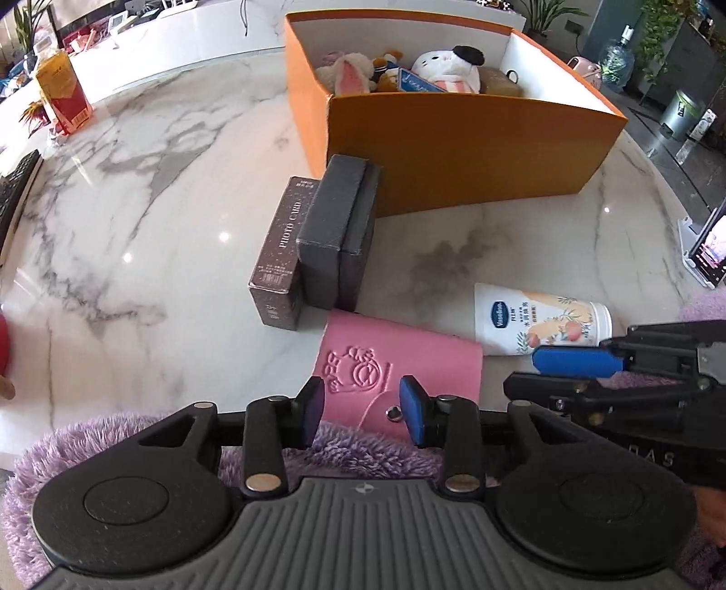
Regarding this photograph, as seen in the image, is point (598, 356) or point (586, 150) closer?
point (598, 356)

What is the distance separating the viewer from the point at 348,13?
0.262 meters

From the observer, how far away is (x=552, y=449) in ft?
0.211

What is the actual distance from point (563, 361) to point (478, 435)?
5.20 inches

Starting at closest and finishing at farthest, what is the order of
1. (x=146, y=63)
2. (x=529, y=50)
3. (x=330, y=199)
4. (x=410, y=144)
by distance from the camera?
1. (x=330, y=199)
2. (x=410, y=144)
3. (x=529, y=50)
4. (x=146, y=63)

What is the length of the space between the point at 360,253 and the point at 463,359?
94 mm

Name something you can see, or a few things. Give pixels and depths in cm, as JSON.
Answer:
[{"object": "orange box", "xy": [472, 154], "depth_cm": 22.8}, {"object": "table", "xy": [150, 191], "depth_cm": 27.5}, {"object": "pink wallet", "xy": [399, 363], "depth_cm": 19.9}]

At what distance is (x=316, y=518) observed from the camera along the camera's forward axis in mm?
50

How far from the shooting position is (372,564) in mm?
40

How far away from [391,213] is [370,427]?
172mm

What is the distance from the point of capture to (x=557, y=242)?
0.282 meters

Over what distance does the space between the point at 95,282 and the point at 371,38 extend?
14.82 inches

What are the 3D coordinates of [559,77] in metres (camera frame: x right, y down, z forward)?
(0.228, -0.263, 0.278)

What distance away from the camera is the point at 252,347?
217 millimetres

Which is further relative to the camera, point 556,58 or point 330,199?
point 556,58

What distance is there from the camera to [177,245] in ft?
0.816

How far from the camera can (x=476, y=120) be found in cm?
19.8

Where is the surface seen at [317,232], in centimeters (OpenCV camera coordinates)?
(-2.3, -3.6, 17.0)
